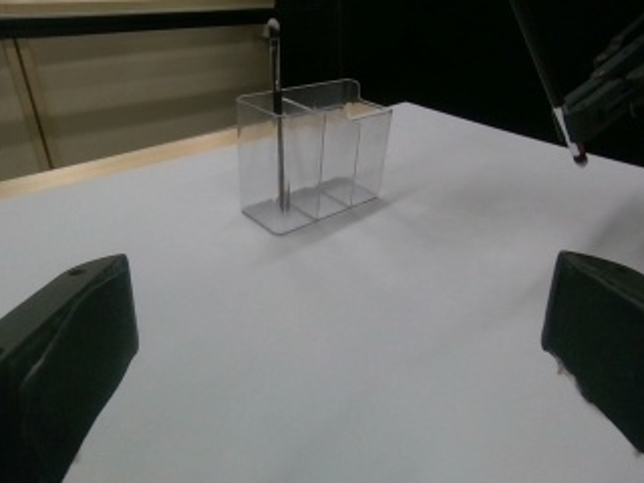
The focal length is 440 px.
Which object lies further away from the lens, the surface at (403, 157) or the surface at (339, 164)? surface at (403, 157)
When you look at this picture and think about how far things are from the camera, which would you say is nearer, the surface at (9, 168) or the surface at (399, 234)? surface at (399, 234)
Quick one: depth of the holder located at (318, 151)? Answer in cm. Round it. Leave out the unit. 34
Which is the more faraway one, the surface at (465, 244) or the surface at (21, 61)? surface at (21, 61)
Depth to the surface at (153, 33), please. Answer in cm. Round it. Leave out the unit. 141
